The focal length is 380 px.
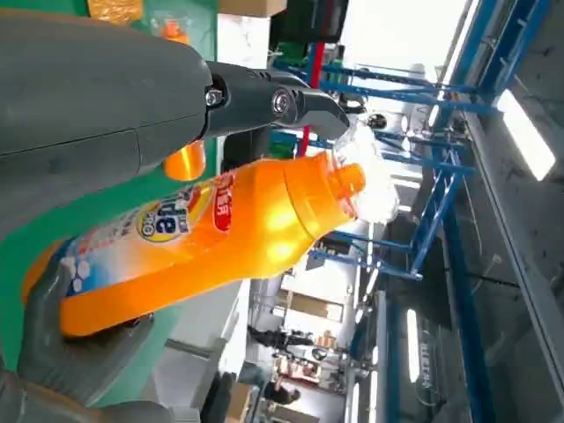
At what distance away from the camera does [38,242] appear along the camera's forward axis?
0.412 meters

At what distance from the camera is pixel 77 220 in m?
0.476

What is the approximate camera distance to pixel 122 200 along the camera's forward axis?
0.582 meters

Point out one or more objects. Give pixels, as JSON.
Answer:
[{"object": "held bottle", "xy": [225, 229]}]

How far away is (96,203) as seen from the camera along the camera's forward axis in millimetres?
513
